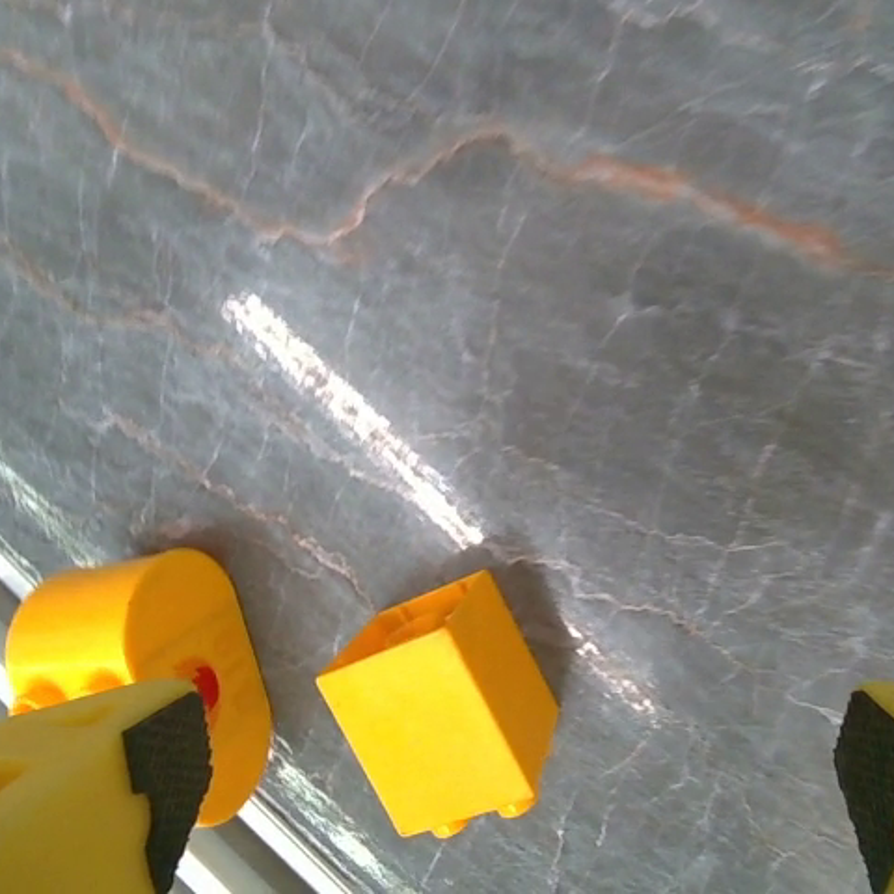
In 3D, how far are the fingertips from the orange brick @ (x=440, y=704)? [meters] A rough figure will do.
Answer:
approximately 0.05 meters
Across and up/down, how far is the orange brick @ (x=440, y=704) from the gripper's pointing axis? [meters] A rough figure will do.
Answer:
left by 0.02 meters and down by 0.03 meters
